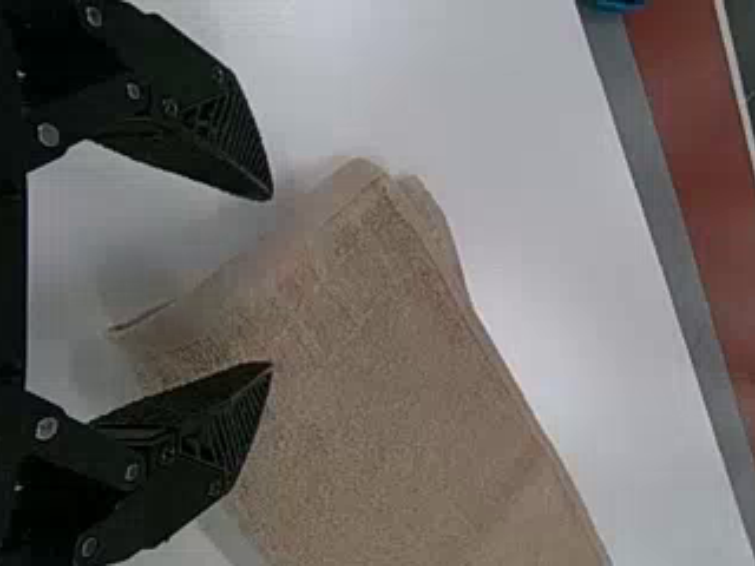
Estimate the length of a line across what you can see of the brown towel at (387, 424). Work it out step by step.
Actual size ≈ 16.5 cm
Edges: (242, 525), (495, 351)
Apparent size = √((495 − 242)² + (525 − 351)²) = 307 px
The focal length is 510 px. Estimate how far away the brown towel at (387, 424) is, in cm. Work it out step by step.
Distance = focal length × actual size ÷ apparent size = 510 × 16.5 ÷ 307 = 27.4 cm
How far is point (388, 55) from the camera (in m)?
0.278
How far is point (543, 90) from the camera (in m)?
0.361
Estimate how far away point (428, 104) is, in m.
0.295
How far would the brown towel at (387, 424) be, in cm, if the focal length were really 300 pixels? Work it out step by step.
Distance = focal length × actual size ÷ apparent size = 300 × 16.5 ÷ 307 = 16.1 cm
